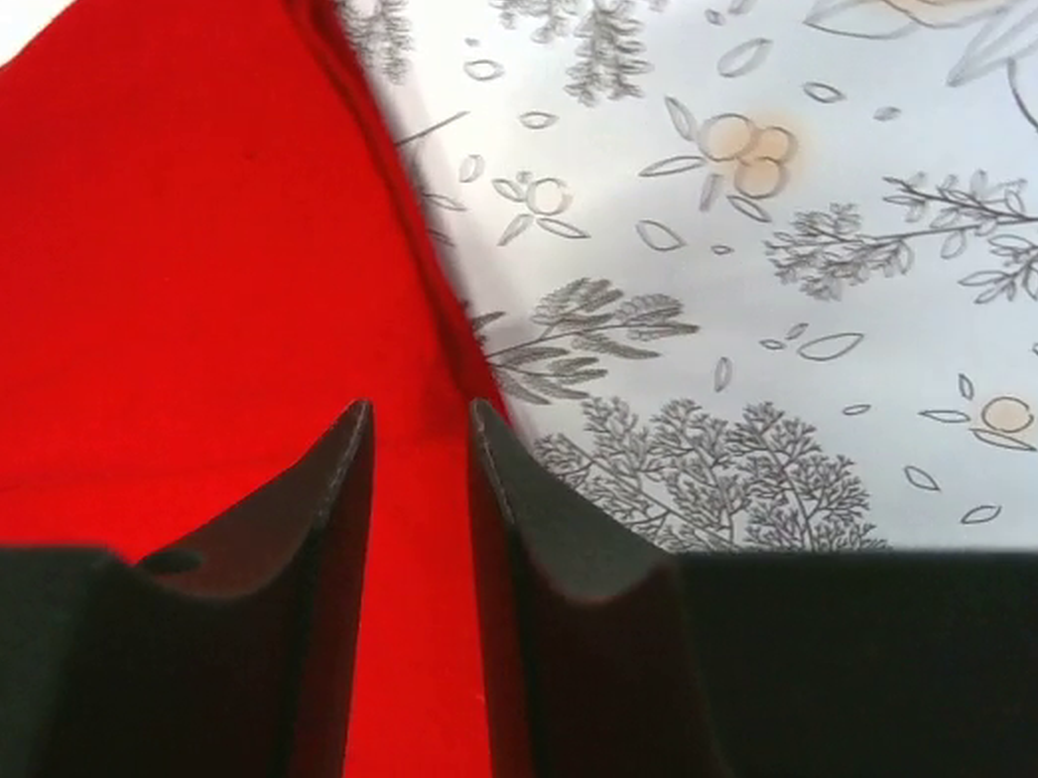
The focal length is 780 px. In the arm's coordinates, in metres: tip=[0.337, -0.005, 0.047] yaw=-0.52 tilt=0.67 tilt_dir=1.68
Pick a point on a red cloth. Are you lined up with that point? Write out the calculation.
Red cloth: at (82, 310)
Spot straight below the gripper: (484, 355)
Gap right in the image ≈ -0.119 m
Gap up in the image ≈ -0.005 m (as if seen from straight overhead; perspective puts the point's pixel above the landing spot)
Image right, in the arm's axes = (cos(yaw), sin(yaw)) = (cos(-0.52), sin(-0.52)) = (0.868, -0.497)
Image up, in the arm's axes = (-sin(yaw), cos(yaw)) = (0.497, 0.868)
Move = gap right × image right + gap up × image up = -0.119 × (0.868, -0.497) + (-0.005) × (0.497, 0.868) = (-0.106, 0.055) m
Goal = tip + move = (0.337, -0.005) + (-0.106, 0.055) = (0.231, 0.050) m
Distance to move = √((-0.106)² + 0.055²) = 0.119 m
Lined up (within 0.02 m)? 0.119 ≥ 0.02, so no
